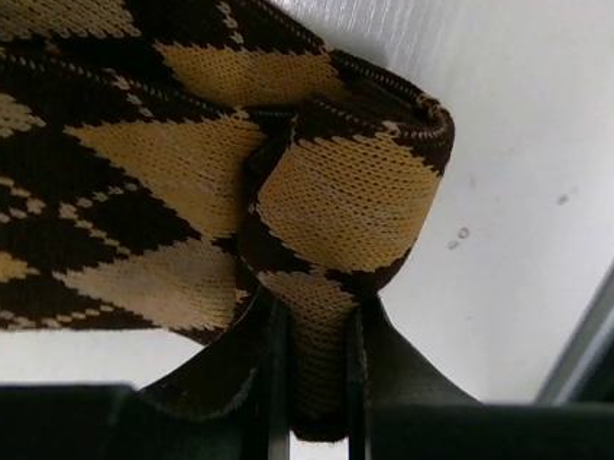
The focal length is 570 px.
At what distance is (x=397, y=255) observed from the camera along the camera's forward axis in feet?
0.39

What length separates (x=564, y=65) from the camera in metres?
0.15

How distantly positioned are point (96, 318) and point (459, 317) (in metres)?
0.12

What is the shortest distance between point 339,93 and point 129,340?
3.56 inches

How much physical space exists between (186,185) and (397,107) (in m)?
0.05

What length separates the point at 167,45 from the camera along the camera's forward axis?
0.12 meters

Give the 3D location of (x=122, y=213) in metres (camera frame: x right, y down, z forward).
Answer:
(-0.041, -0.004, 0.131)

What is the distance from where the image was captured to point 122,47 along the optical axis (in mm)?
114

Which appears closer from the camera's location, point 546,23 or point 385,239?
point 385,239

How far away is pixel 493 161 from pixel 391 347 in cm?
9.2

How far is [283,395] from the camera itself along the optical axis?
0.10 m

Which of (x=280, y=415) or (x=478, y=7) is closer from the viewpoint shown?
(x=280, y=415)

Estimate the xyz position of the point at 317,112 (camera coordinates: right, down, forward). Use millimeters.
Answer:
(2, -23, 110)

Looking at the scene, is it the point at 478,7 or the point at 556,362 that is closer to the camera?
the point at 478,7

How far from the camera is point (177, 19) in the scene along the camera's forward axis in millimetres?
113

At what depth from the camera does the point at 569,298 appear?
0.22 metres

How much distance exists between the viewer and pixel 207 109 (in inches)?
4.73
